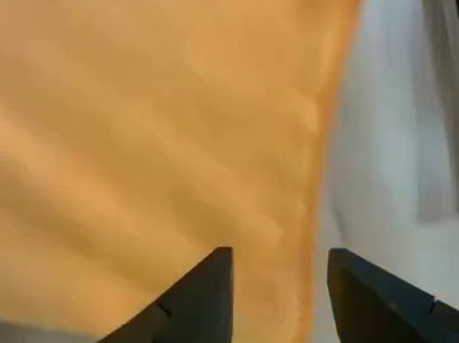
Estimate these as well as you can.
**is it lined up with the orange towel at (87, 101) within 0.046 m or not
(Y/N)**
N

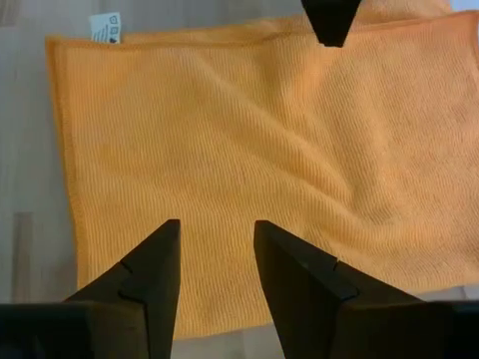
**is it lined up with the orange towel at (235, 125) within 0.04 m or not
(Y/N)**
Y

